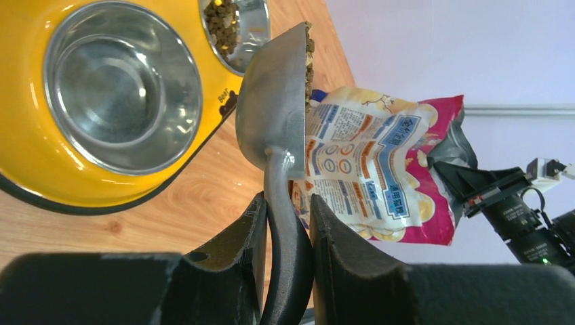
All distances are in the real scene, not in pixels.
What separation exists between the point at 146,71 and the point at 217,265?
273mm

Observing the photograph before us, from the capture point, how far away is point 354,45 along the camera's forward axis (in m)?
0.82

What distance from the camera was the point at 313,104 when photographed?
0.58m

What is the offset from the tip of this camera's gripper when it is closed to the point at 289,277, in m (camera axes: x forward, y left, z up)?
(-0.047, 0.000, -0.022)

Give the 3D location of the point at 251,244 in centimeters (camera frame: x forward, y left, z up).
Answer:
(8.4, 1.2, -2.3)

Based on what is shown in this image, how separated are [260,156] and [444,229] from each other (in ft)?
1.10

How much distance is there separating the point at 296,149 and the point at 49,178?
0.19m

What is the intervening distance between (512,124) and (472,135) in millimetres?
112

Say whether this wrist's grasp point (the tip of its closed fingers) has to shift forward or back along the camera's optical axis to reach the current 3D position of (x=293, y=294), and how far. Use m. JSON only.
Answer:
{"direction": "back", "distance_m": 0.051}

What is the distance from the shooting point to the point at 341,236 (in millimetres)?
91

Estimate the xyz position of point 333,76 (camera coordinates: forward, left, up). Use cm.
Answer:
(79.2, -10.9, 23.9)

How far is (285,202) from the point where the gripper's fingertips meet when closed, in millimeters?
21

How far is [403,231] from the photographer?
432 millimetres

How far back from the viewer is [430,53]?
782 millimetres

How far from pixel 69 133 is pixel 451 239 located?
43.6 cm

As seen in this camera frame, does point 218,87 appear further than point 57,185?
Yes

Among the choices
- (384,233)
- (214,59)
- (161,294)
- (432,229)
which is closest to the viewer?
(161,294)

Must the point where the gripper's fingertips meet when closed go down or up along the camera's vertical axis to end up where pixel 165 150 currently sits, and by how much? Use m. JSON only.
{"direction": "up", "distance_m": 0.031}

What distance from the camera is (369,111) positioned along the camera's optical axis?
1.621 feet

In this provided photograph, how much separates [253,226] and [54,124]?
0.18 m

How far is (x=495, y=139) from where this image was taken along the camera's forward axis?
35.83 inches

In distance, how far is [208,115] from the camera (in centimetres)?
32.0

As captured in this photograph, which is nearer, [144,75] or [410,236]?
[144,75]

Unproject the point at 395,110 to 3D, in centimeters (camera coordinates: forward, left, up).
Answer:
(47.6, -16.7, 9.0)

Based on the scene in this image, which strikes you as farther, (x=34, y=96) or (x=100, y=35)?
(x=100, y=35)

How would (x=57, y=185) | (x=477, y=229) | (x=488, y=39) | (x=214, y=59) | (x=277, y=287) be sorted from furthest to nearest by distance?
(x=477, y=229), (x=488, y=39), (x=214, y=59), (x=57, y=185), (x=277, y=287)

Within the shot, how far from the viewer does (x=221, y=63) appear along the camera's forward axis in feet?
1.08
